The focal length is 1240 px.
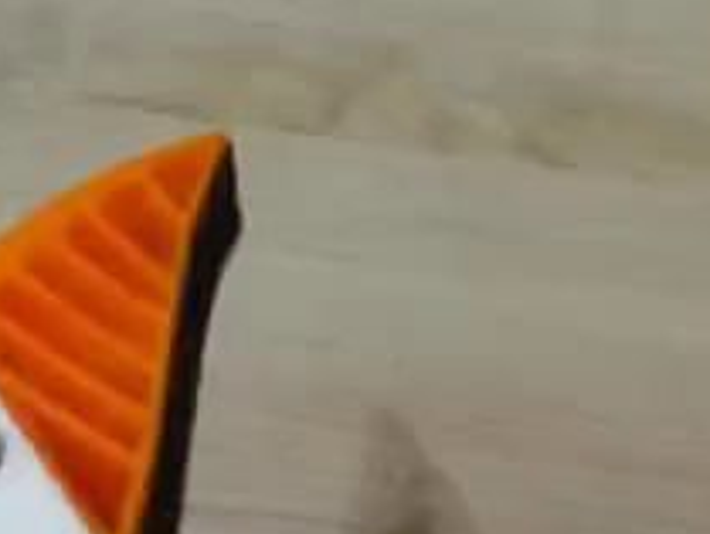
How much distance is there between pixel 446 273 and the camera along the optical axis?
1.316 ft

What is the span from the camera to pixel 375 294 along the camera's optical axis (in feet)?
1.312

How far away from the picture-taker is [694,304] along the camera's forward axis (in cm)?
39.5

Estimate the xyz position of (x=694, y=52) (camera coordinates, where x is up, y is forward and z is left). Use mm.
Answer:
(74, 416, -117)

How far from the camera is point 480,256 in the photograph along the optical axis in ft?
1.320

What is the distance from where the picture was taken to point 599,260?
401mm

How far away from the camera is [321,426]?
15.48 inches

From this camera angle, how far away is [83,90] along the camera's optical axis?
41.5 cm

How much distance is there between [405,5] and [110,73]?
0.101m

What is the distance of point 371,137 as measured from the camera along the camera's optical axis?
41.1 cm

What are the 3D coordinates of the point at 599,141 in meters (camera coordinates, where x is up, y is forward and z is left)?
(0.042, 0.409, -0.082)

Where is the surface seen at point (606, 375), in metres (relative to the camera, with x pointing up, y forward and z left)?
(-0.034, 0.392, -0.079)

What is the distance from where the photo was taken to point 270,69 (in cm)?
41.7
